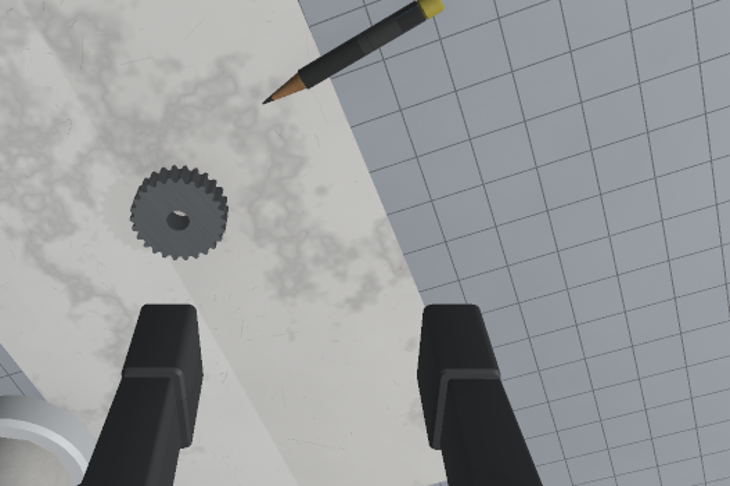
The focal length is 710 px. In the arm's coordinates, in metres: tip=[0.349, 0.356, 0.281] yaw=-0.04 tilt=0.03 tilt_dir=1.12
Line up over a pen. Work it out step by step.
Pen: pixel (362, 45)
Going straight down, the gripper lands at: (302, 12)
Error right in the image ≈ 0.025 m
Error up in the image ≈ -0.012 m
Image right, in the arm's axes = (cos(yaw), sin(yaw)) = (cos(-0.04), sin(-0.04)) = (0.999, -0.040)
Image up, in the arm's axes = (-sin(yaw), cos(yaw)) = (0.040, 0.999)
Move = error right * image right + error up * image up = 0.025 * (0.999, -0.040) + (-0.012) * (0.040, 0.999) = (0.024, -0.013) m
Target = tip + move = (0.349, 0.356) + (0.024, -0.013) = (0.373, 0.343) m
Length of the move = sqrt(0.024^2 + (-0.013)^2) = 0.027 m
Lined up before the move (within 0.02 m)? 0.027 >= 0.02, so no
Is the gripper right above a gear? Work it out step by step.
Gear: pixel (173, 226)
Going straight down, the gripper lands at: (302, 12)
Error right in the image ≈ -0.063 m
Error up in the image ≈ -0.101 m
Image right, in the arm's axes = (cos(yaw), sin(yaw)) = (cos(-0.04), sin(-0.04)) = (0.999, -0.040)
Image up, in the arm's axes = (-sin(yaw), cos(yaw)) = (0.040, 0.999)
Move = error right * image right + error up * image up = -0.063 * (0.999, -0.040) + (-0.101) * (0.040, 0.999) = (-0.067, -0.098) m
Target = tip + move = (0.349, 0.356) + (-0.067, -0.098) = (0.282, 0.258) m
Length of the move = sqrt((-0.067)^2 + (-0.098)^2) = 0.119 m
Lined up (within 0.02 m)? 0.119 >= 0.02, so no
